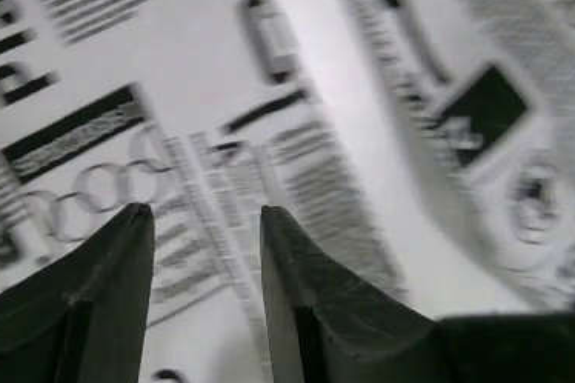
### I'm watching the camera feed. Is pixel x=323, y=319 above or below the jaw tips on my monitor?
below

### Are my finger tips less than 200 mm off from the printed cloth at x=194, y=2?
yes

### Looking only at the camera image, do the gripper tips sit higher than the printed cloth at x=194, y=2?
no

